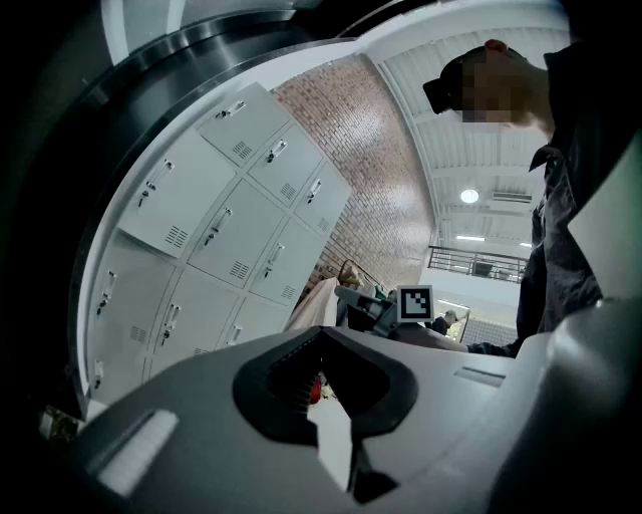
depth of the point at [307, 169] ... 78 cm
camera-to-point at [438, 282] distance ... 495 cm
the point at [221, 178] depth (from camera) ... 51 cm
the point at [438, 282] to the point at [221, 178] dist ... 676 cm
